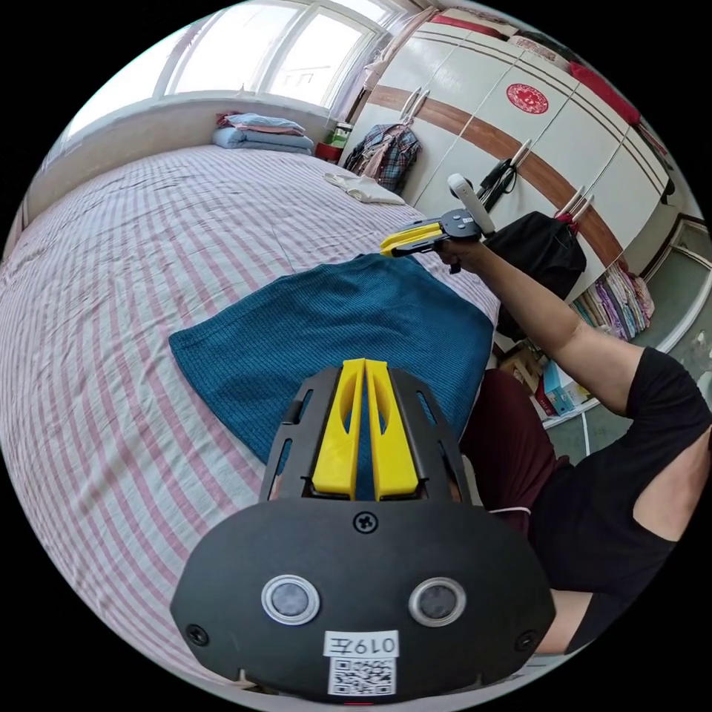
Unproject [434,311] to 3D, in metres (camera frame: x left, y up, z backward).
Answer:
(-0.220, 0.139, -0.577)

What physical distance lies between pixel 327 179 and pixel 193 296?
1218mm

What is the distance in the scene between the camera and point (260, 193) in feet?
2.12

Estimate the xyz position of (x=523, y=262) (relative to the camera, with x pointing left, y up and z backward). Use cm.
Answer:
(-155.0, 89.7, -146.8)

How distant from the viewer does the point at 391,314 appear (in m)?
0.48

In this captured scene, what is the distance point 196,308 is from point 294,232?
40.1 centimetres

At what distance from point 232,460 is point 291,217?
2.425 ft

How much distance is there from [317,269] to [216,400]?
0.35m

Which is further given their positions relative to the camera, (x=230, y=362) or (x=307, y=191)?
(x=307, y=191)

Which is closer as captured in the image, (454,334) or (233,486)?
(233,486)

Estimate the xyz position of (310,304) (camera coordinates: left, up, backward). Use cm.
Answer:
(9.9, 11.1, -41.4)

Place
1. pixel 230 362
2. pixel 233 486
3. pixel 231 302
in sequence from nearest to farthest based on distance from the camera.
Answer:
pixel 233 486, pixel 230 362, pixel 231 302

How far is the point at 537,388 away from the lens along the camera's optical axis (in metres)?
2.01

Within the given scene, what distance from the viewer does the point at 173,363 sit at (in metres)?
0.26

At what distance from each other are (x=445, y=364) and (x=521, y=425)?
38.0 centimetres

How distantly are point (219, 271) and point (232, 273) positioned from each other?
31mm

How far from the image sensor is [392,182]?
1760mm

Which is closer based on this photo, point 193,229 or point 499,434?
point 193,229

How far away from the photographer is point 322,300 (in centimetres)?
43.4

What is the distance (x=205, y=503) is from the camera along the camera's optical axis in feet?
0.61

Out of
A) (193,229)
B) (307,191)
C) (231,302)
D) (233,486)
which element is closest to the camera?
(233,486)

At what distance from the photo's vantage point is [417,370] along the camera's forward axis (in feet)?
1.35

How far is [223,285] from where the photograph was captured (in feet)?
1.20
